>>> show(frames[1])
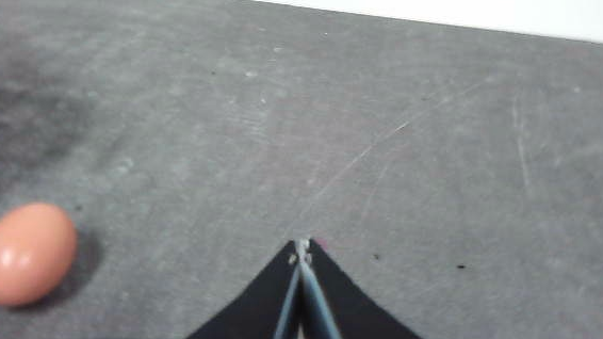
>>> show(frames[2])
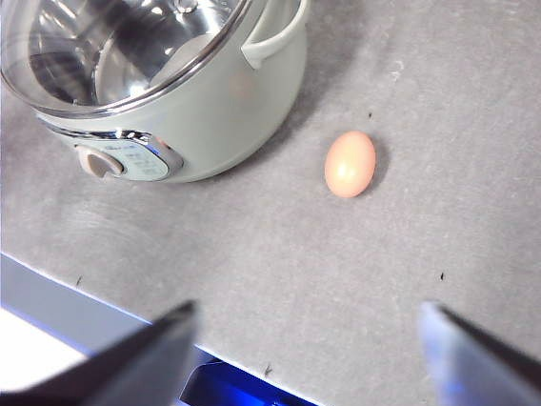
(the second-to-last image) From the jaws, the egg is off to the left as seen in the photo.
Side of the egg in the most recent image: right.
